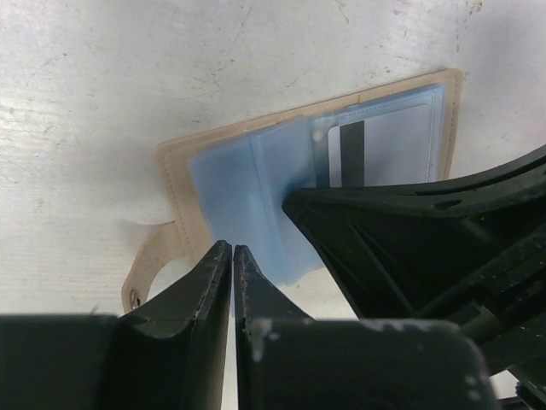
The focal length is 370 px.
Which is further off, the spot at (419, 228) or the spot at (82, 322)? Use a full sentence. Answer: For the spot at (419, 228) versus the spot at (82, 322), the deeper object is the spot at (419, 228).
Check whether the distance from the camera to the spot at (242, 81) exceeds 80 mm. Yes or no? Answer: Yes
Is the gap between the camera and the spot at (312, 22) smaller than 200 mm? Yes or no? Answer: Yes
